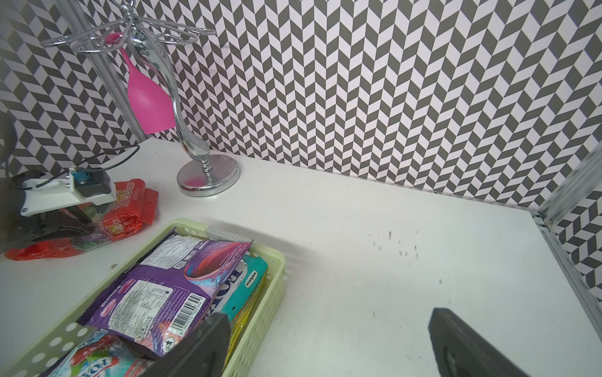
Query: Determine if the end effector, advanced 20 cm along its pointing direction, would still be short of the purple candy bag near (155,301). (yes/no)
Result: no
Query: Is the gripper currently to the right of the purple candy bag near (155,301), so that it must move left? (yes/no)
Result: yes
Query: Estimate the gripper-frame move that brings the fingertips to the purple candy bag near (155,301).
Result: left by 20.0 cm, down by 13.6 cm, forward by 11.5 cm
